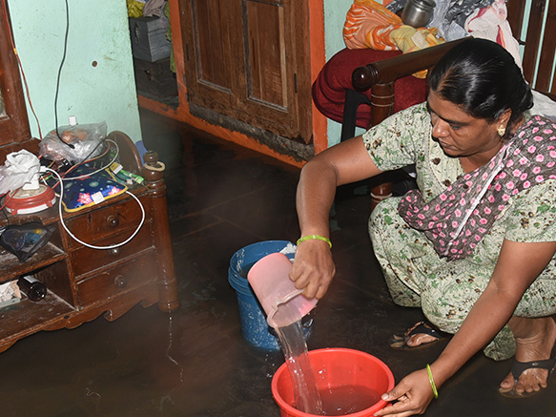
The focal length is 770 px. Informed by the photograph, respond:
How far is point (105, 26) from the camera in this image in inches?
136

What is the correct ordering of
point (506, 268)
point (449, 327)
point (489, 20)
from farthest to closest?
point (489, 20) > point (449, 327) > point (506, 268)

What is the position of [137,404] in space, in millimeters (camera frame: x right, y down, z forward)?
(-513, 723, 2889)

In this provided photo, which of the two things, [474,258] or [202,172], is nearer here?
[474,258]

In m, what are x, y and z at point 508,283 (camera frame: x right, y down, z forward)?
(0.68, 0.22, 2.21)

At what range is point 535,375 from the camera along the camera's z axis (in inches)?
110

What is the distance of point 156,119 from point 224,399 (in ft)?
11.5

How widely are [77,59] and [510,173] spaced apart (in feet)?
6.39

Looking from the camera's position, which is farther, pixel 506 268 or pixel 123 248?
pixel 123 248

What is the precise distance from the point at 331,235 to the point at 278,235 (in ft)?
0.91

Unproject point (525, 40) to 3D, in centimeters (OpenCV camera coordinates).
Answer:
(131, -89, 402)

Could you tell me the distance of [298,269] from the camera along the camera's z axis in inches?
87.6

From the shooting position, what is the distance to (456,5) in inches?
166

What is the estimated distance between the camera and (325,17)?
14.9 feet

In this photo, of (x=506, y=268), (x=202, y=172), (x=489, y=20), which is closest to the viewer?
(x=506, y=268)

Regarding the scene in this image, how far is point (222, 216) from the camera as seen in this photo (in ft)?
14.3

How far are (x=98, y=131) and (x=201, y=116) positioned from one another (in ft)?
7.54

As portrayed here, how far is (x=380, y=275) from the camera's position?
12.0 ft

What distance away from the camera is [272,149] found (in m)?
5.17

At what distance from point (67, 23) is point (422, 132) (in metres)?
1.58

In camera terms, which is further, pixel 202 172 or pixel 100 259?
pixel 202 172

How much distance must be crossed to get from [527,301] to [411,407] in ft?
2.79

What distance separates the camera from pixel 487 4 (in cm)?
406
